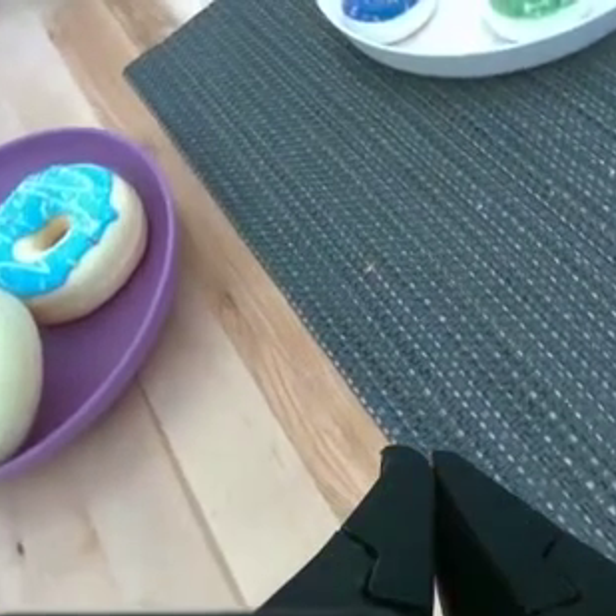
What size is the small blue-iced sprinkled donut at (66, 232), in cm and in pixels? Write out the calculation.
Physical span ~ 7.3 cm
Edge pixels: (25, 299), (111, 170)
Apparent span = sqrt((111 - 25)**2 + (299 - 170)**2) = 155 px
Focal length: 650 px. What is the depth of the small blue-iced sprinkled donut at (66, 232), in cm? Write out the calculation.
Depth = focal length * physical span / apparent span = 650 * 7.3 / 155 = 30.6 cm
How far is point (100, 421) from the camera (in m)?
0.28
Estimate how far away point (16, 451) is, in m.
0.28
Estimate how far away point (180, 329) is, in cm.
29.4
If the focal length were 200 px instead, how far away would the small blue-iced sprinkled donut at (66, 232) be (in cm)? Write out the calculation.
Depth = focal length * physical span / apparent span = 200 * 7.3 / 155 = 9.4 cm
